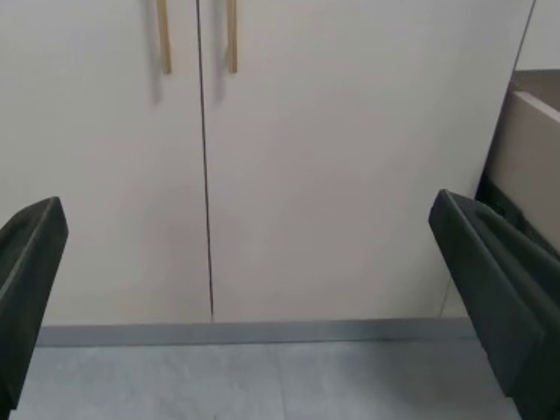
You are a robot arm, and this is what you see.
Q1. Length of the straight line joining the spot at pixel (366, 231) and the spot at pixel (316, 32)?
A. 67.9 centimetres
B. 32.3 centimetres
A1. B

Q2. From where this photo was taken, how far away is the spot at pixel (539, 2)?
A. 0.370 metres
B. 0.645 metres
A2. B

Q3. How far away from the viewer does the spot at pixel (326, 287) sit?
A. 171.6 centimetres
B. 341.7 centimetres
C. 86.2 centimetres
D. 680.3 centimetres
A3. C

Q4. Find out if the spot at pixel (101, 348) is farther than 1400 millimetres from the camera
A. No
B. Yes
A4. A

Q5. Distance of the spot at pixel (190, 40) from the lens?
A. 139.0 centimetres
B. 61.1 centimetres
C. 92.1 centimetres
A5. B

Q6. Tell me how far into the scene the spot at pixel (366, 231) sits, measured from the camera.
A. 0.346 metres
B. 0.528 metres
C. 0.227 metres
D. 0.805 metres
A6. D

